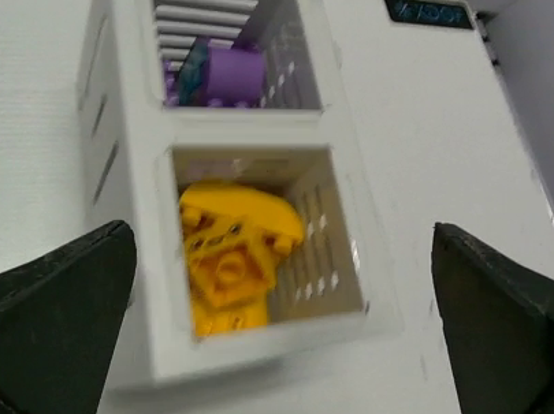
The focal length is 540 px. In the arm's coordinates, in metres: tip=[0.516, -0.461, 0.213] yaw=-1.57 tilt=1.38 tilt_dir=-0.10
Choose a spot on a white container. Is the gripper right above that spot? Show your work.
White container: pixel (293, 148)
Going straight down, the gripper lands at: (141, 340)
Offset right in the image ≈ 0.030 m
Offset up in the image ≈ 0.064 m
Image right, in the arm's axes = (cos(yaw), sin(yaw)) = (cos(-1.57), sin(-1.57)) = (0.001, -1.000)
Image up, in the arm's axes = (-sin(yaw), cos(yaw)) = (1.000, 0.001)
Move = offset right · image right + offset up · image up = 0.030 · (0.001, -1.000) + 0.064 · (1.000, 0.001) = (0.064, -0.030) m
New position = tip + move = (0.516, -0.461) + (0.064, -0.030) = (0.580, -0.491) m
Length of the move = √(0.064² + (-0.030)²) = 0.071 m
Lined up (within 0.02 m)? 0.071 ≥ 0.02, so no
